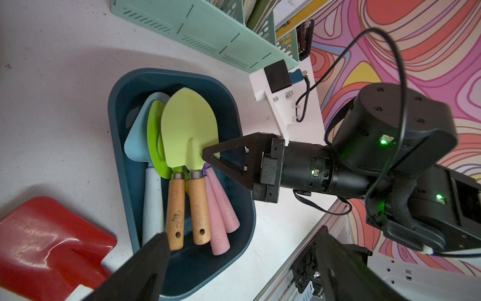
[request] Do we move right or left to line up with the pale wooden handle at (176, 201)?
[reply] left
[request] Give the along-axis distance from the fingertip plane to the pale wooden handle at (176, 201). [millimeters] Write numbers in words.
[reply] one hundred three millimetres
